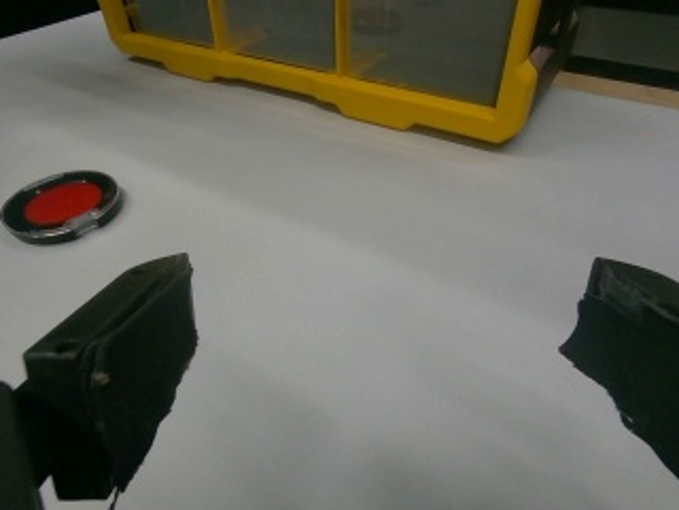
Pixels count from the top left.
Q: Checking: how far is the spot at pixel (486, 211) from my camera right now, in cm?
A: 25.6 cm or so.
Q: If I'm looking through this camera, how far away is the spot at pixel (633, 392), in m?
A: It's 0.079 m away.
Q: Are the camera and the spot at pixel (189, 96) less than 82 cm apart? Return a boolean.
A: True
